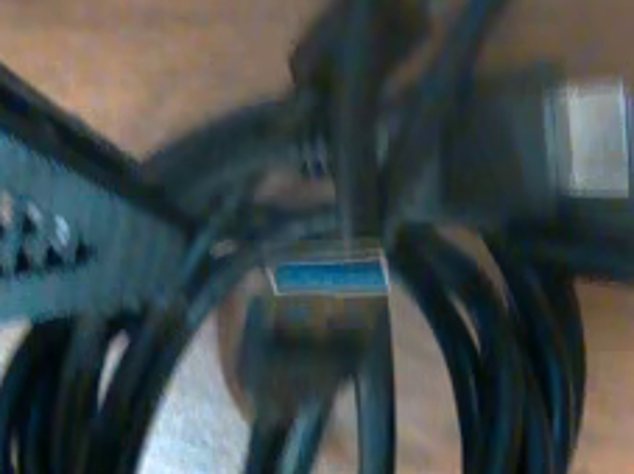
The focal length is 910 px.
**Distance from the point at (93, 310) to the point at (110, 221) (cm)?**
1.8 centimeters

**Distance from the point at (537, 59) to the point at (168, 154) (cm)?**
8.2 centimeters

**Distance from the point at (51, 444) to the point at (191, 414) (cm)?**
7.3 centimeters

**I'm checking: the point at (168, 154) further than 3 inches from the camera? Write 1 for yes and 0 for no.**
1

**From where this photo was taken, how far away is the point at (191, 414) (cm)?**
23.6 centimeters

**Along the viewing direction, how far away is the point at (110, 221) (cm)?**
15.2 centimeters

